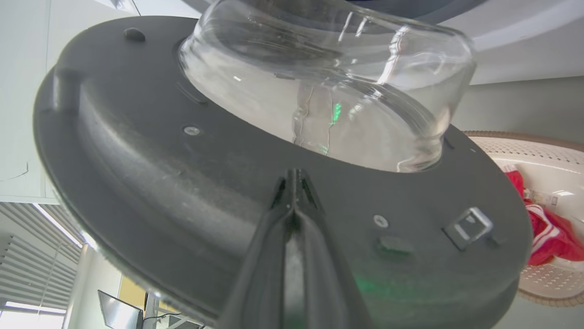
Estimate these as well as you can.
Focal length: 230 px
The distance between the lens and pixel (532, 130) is 426 mm.
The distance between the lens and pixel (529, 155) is 394 mm.
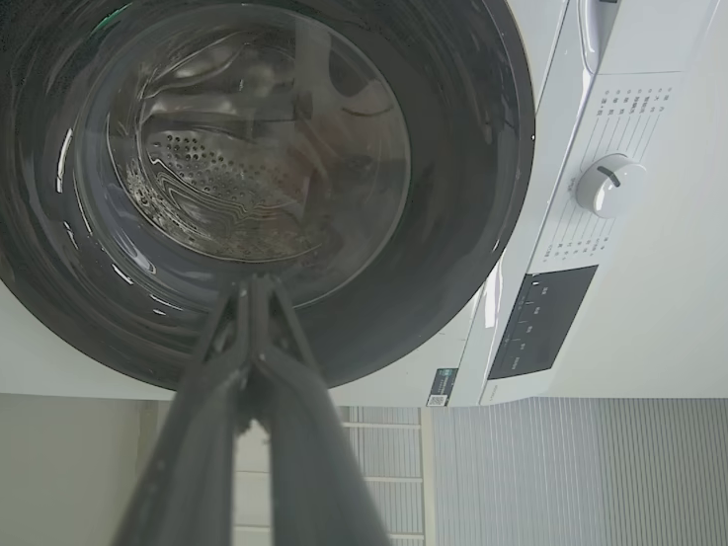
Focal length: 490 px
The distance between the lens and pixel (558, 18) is 401 mm.
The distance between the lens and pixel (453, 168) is 432 mm.
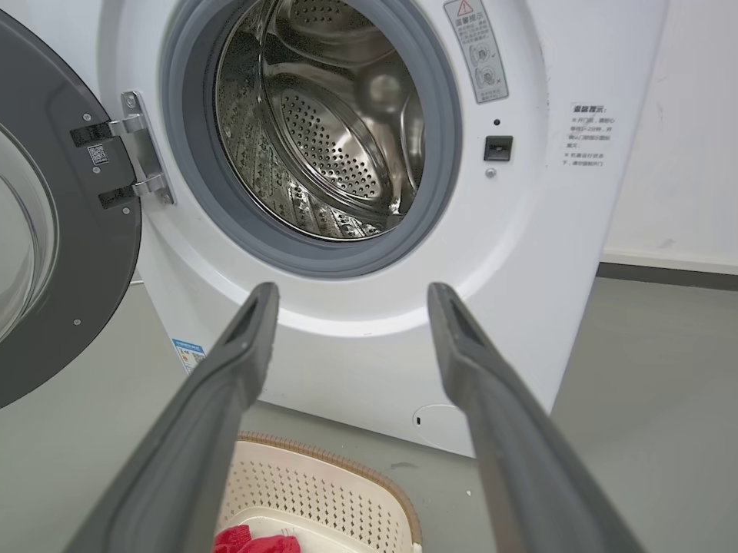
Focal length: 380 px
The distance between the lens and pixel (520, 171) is 346 mm.
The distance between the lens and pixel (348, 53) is 683 mm.
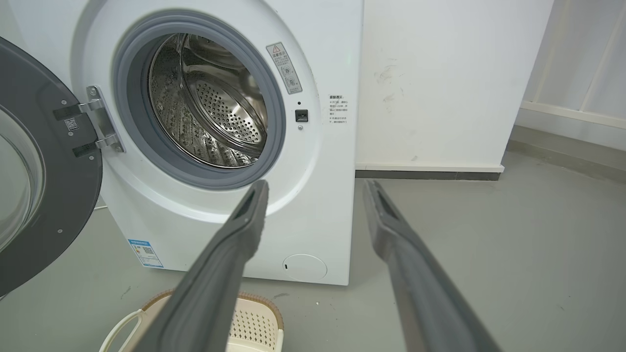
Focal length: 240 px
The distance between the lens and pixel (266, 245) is 594 mm.
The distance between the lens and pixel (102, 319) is 615 mm.
